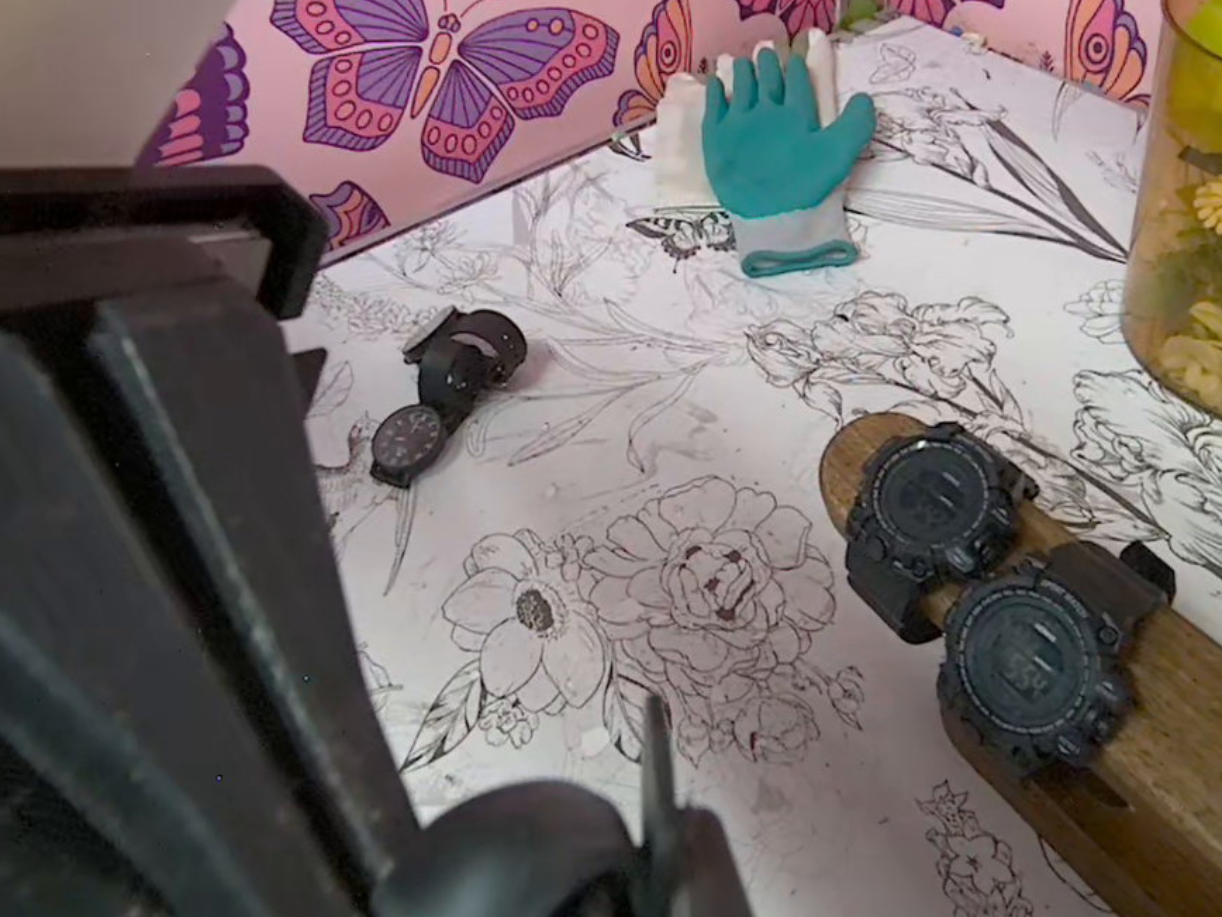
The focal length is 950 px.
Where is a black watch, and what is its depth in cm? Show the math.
Pixel: (470, 350)
Opposite edges: (370, 460), (502, 313)
Size in the image = √((502 - 370)² + (460 - 313)²) = 198 px
Real size ≈ 10.1 cm
Depth = focal length × real size / size in the image = 950 × 10.1 / 198 = 48.5 cm
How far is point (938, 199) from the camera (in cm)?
61.7
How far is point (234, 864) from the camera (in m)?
0.077
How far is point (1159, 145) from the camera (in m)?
0.431
